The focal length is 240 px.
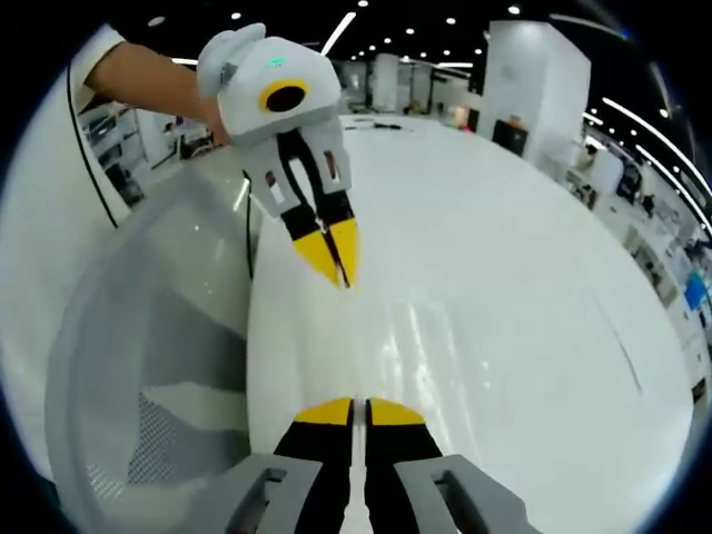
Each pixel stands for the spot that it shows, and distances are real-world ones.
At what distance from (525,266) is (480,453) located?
331 millimetres

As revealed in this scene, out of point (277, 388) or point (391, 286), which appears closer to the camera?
point (277, 388)

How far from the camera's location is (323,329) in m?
0.262

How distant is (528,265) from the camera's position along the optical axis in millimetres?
352

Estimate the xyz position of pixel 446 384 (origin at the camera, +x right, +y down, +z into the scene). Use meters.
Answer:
(0.092, 0.104, 0.214)

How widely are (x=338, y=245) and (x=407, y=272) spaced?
0.181m

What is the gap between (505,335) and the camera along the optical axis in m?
0.253

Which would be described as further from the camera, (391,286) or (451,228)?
(451,228)

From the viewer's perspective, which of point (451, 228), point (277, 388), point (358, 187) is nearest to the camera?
point (277, 388)

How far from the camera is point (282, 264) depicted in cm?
33.6

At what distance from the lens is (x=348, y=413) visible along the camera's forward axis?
0.301ft

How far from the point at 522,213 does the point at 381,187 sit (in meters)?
0.399

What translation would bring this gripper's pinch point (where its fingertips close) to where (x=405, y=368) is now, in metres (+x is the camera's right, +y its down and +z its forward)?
(0.039, 0.033, 0.102)

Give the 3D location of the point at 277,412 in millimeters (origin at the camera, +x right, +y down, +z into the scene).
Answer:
(-76, 123, 192)

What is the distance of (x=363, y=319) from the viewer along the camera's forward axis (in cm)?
27.3

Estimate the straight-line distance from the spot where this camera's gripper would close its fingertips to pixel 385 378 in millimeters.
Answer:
104

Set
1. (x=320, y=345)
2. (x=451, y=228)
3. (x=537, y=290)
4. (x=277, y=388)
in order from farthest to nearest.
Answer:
(x=451, y=228)
(x=537, y=290)
(x=320, y=345)
(x=277, y=388)

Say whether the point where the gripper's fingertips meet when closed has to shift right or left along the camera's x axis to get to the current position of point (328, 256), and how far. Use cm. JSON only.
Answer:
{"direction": "left", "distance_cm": 3.3}

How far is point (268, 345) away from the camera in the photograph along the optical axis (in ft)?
0.798

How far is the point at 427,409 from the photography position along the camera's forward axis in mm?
196

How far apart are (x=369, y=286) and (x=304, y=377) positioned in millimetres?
147

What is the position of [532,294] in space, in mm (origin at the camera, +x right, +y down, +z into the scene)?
(282, 17, 301)

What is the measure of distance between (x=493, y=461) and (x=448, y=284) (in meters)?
0.239

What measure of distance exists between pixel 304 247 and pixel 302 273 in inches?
6.34

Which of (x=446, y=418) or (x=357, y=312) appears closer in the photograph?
(x=446, y=418)

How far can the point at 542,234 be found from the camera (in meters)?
0.439

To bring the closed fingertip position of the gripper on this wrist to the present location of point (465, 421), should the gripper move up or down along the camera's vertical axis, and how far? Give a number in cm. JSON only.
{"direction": "down", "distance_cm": 8.0}
